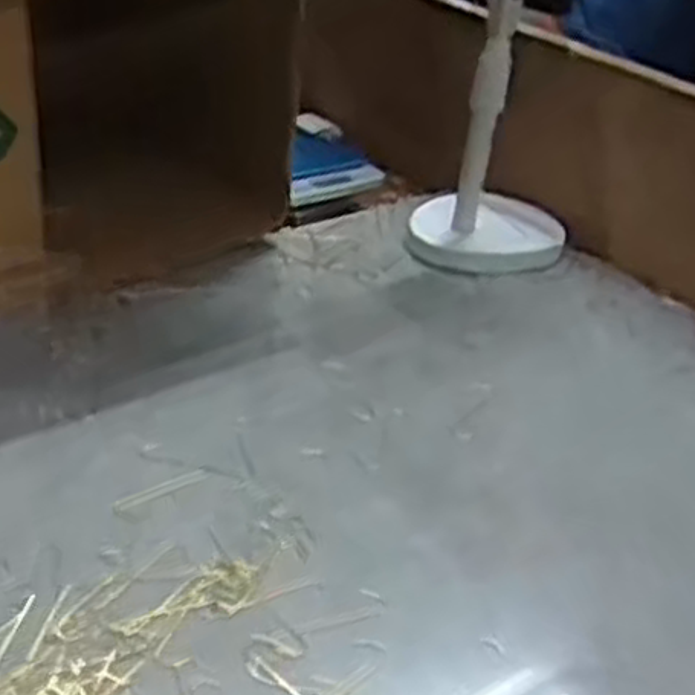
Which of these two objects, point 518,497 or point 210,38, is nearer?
point 518,497

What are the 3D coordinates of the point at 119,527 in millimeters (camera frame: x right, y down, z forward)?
(-115, 91, 558)

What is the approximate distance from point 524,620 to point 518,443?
0.16 meters

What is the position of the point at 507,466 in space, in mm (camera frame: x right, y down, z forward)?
(92, 69, 645)

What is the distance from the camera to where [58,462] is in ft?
1.98

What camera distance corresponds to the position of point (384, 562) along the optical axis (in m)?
0.56

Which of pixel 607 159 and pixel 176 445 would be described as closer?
pixel 176 445

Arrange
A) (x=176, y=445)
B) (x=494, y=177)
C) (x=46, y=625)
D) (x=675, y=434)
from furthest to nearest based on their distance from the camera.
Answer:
1. (x=494, y=177)
2. (x=675, y=434)
3. (x=176, y=445)
4. (x=46, y=625)

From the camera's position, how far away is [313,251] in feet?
2.92

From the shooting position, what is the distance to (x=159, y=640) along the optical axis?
19.35 inches

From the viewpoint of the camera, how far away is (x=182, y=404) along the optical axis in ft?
2.17

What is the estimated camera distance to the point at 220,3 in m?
0.86

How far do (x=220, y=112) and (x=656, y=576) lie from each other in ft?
1.67

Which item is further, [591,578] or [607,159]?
[607,159]

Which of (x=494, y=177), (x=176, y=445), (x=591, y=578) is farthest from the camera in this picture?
(x=494, y=177)

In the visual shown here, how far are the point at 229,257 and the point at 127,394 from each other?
23.0cm

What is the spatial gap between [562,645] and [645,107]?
482mm

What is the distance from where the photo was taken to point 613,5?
4.433 ft

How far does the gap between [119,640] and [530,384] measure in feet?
1.14

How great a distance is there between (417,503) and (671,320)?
1.113 ft

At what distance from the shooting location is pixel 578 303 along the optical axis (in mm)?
862

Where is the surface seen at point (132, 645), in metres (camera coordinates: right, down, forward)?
(-0.096, 0.133, 0.488)

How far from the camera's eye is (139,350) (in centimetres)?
70.2
